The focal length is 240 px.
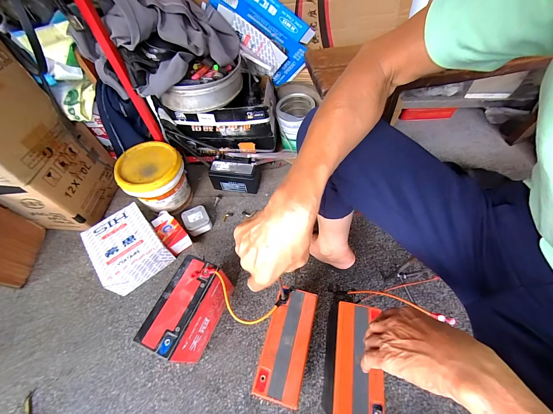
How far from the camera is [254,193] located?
2.674 ft

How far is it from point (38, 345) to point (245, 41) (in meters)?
0.932

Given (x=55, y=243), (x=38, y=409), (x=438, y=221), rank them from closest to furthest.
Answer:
(x=438, y=221), (x=38, y=409), (x=55, y=243)

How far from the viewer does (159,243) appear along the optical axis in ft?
2.052

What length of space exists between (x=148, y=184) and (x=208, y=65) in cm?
34.8

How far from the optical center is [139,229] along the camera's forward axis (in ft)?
2.126

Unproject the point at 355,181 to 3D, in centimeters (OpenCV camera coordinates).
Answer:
(11.2, -3.6, 34.7)

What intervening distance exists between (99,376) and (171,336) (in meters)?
0.282

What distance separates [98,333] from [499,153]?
135.4cm

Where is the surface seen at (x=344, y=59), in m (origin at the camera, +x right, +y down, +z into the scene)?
(0.138, -0.301, 0.498)

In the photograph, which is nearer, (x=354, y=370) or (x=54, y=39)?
(x=354, y=370)

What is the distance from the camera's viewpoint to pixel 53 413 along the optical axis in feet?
1.683

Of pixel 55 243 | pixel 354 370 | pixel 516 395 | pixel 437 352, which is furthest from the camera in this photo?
pixel 55 243

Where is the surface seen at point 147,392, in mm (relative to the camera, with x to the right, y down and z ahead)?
(-279, 402, 529)

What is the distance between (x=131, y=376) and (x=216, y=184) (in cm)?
54.7

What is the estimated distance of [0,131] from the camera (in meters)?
0.490

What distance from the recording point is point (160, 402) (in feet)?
1.697

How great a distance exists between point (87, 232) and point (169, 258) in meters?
0.224

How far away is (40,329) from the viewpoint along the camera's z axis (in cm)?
60.1

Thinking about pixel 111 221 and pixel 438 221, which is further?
pixel 111 221

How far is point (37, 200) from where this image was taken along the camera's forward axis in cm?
61.9

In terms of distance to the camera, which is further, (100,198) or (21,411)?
(100,198)

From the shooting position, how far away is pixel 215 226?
750mm
